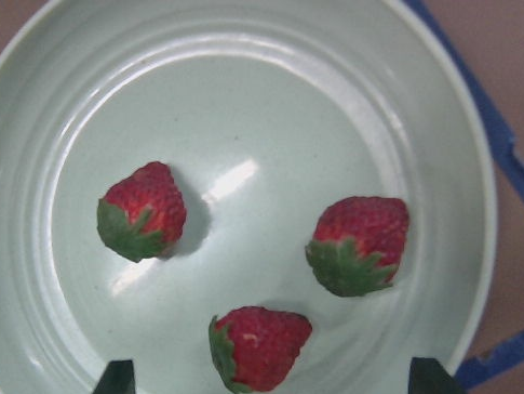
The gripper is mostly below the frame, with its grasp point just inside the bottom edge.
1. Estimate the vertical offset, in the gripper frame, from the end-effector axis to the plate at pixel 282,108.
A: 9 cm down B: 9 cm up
B
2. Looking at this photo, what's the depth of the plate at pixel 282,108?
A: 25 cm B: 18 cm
B
